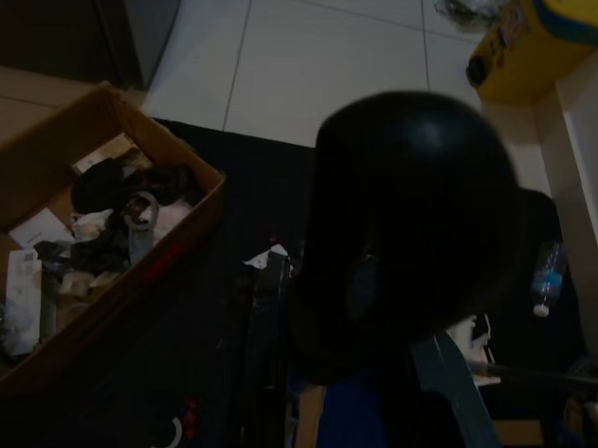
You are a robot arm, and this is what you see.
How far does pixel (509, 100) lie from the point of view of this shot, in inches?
35.4 inches
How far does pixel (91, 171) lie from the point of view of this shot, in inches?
21.7 inches
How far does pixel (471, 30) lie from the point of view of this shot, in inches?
39.8 inches
